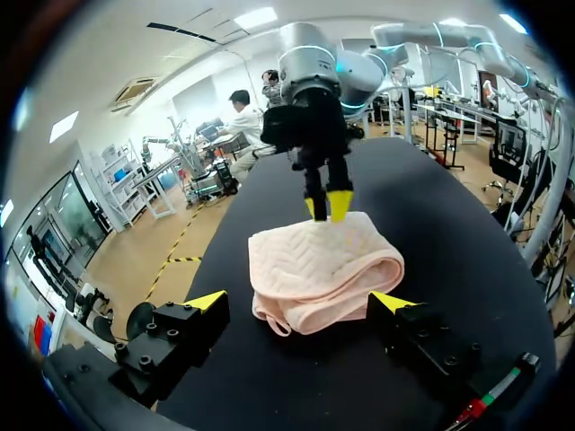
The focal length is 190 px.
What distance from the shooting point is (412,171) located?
0.473 metres

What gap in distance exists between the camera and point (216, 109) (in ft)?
12.912

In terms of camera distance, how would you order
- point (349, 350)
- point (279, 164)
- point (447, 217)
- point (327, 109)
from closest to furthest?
point (349, 350)
point (327, 109)
point (447, 217)
point (279, 164)

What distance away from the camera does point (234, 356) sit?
0.209 m

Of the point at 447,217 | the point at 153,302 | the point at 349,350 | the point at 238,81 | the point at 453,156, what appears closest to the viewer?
the point at 349,350

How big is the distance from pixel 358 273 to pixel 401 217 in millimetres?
202

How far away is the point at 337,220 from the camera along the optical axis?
23.7 centimetres

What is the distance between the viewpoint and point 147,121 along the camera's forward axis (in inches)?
120.61

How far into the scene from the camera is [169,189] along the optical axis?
377.9 centimetres

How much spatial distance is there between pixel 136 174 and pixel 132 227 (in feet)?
3.877

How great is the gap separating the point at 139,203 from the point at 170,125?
1.964 meters

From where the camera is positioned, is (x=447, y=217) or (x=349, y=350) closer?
(x=349, y=350)

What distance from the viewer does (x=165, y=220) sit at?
245.8cm

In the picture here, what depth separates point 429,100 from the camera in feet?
9.395

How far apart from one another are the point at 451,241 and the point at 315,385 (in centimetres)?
31.9

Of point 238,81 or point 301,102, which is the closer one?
point 301,102

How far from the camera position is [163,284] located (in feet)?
4.625

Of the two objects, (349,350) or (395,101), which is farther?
(395,101)

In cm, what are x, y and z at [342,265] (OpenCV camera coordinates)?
(6.1, 5.5, 23.6)

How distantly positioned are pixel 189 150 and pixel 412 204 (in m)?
2.853

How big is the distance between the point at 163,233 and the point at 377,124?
4.801 meters

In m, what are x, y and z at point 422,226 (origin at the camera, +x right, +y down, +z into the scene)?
(0.245, 0.007, 0.309)

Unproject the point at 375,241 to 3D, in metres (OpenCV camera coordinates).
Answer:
(0.114, 0.026, 0.253)
